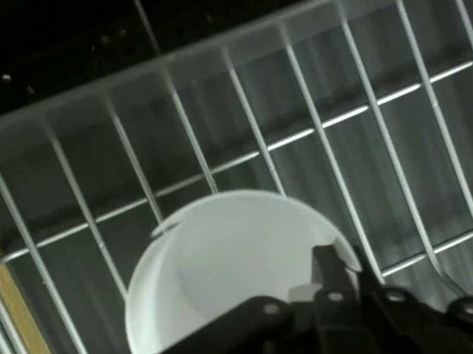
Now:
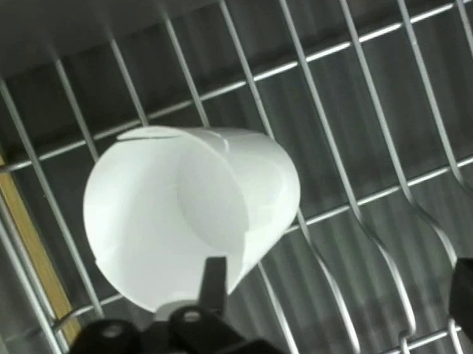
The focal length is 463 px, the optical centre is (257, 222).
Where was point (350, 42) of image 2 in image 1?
[367, 104]
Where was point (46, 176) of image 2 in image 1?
[45, 262]
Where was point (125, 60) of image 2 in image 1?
[128, 135]
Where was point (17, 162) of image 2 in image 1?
[13, 252]
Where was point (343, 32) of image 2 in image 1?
[359, 93]
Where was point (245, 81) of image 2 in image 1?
[259, 151]
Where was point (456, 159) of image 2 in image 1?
out of view
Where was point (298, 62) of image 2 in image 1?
[314, 129]
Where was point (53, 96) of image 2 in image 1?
[50, 177]
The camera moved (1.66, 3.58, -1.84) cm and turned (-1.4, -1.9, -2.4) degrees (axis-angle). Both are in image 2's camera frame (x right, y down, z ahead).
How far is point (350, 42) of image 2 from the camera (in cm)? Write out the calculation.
Match in image 1: (367, 104)
Lens distortion: small
Without the rotation = (367, 104) rotated by (1.4, 1.9, 2.4) degrees = (389, 96)
Shift in y = 96 − 42 = 54 px
Pixels from centre = 96 − 222 = -126 px
Depth = (focal length × move down − pixels from centre × move ahead) / shift = (463 × 3.58 − (-126) × (-1.84)) / 54 = (1657.54 − 231.84) / 54 = 1425.7 / 54 = 26.4 cm
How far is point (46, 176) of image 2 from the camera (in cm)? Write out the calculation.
Match in image 1: (45, 262)
Lens distortion: small
Without the rotation = (45, 262) rotated by (1.4, 1.9, 2.4) degrees = (62, 242)
Shift in y = 242 − 176 = 66 px
Pixels from centre = 242 − 222 = 20 px
Depth = (focal length × move down − pixels from centre × move ahead) / shift = (463 × 3.58 − 20 × (-1.84)) / 66 = (1657.54 − (-36.8)) / 66 = 1694.34 / 66 = 25.7 cm
